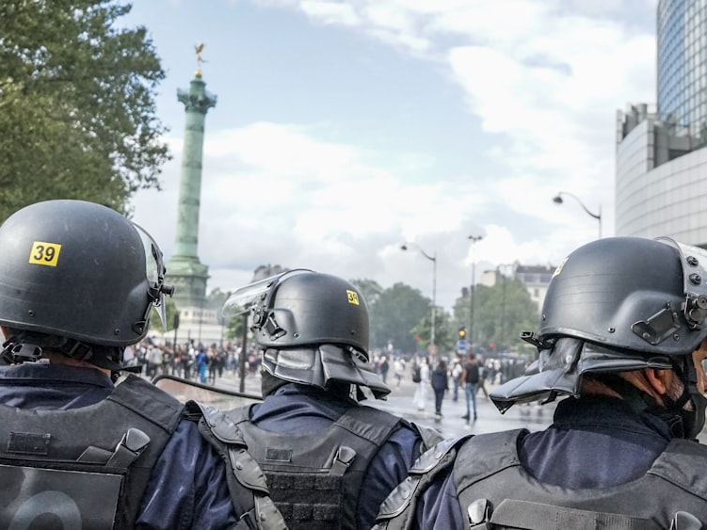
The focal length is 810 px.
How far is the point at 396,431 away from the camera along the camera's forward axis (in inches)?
121

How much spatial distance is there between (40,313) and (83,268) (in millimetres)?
168

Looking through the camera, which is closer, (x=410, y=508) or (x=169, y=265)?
(x=410, y=508)

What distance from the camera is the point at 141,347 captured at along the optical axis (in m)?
35.9

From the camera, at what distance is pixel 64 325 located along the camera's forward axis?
2.24 metres

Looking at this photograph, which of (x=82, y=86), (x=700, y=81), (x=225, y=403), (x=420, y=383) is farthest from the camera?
(x=700, y=81)

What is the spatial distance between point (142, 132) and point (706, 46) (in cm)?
4331

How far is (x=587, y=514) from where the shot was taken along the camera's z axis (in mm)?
1787

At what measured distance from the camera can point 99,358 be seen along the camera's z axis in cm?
230

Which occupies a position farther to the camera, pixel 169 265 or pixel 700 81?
pixel 169 265

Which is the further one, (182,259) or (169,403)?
(182,259)

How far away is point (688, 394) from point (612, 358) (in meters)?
0.23

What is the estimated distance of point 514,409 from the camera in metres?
26.5

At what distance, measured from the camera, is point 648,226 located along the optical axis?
173ft

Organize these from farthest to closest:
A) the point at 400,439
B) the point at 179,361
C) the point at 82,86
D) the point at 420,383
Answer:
the point at 179,361 → the point at 420,383 → the point at 82,86 → the point at 400,439

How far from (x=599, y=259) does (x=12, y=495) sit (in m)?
1.61

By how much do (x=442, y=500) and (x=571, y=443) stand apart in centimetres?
36

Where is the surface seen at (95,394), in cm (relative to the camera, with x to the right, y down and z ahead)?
(-68, 34, 215)

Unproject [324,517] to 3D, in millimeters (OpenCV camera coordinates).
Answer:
(-106, 914, 2922)

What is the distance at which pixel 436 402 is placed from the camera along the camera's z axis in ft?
68.9

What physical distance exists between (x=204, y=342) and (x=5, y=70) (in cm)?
5093

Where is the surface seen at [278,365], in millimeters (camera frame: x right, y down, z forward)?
(-339, 454, 3636)

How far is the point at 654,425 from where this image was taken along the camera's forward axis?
2.00 meters
